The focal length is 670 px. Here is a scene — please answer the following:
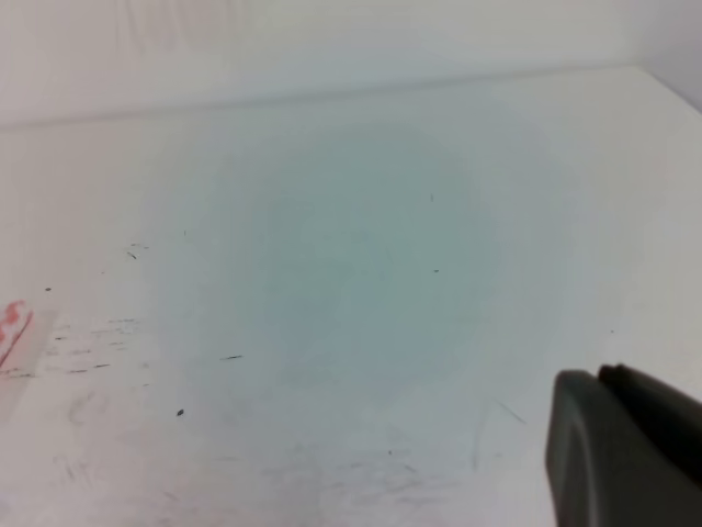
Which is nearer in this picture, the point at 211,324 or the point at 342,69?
the point at 211,324

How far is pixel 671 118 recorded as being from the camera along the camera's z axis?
55.4cm

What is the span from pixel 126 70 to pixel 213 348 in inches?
16.01

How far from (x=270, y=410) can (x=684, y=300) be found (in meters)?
0.231

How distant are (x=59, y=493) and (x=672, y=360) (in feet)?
0.948

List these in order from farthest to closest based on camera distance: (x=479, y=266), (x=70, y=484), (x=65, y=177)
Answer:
1. (x=65, y=177)
2. (x=479, y=266)
3. (x=70, y=484)

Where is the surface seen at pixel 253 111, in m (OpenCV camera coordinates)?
(-0.082, -0.164, 0.638)

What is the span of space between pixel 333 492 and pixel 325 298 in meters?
0.140

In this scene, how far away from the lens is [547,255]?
0.411 m

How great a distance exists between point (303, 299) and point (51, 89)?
0.423 m

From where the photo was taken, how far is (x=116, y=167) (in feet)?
1.854

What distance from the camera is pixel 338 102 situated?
63.7 cm

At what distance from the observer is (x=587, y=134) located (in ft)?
1.774

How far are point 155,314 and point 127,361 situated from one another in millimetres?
43

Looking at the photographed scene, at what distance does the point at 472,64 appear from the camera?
663 millimetres

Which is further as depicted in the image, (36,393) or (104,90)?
(104,90)

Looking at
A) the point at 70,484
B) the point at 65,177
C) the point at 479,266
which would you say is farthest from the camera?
the point at 65,177

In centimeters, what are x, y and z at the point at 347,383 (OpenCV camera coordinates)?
(0.4, 4.9, 33.1)

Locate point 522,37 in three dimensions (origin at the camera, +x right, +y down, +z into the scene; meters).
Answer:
(0.176, -0.237, 0.649)

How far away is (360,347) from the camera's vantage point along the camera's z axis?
35.3 centimetres

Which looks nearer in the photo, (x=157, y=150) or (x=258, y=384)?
(x=258, y=384)

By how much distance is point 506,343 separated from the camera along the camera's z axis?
347 mm

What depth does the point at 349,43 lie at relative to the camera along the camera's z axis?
2.140ft
